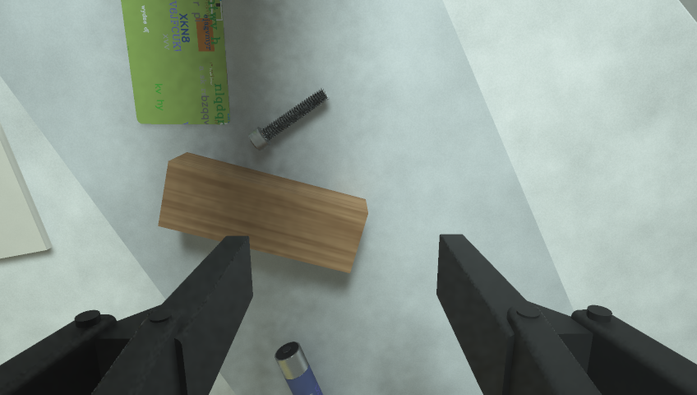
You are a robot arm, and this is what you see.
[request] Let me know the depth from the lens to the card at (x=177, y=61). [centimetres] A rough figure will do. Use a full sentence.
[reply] Looking through the camera, the card at (x=177, y=61) is about 23 cm away.
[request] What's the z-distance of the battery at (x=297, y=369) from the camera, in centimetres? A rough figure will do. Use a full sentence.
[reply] The distance between the lens and the battery at (x=297, y=369) is 27 cm.
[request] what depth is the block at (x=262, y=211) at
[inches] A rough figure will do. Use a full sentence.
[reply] The camera is separated from the block at (x=262, y=211) by 9 in.
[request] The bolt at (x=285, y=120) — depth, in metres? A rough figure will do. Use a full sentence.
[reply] The range from the camera to the bolt at (x=285, y=120) is 0.23 m.
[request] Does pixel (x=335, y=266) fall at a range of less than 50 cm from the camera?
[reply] yes
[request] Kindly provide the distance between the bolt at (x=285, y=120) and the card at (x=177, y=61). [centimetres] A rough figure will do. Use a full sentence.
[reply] The vector from the bolt at (x=285, y=120) to the card at (x=177, y=61) has a length of 7 cm.
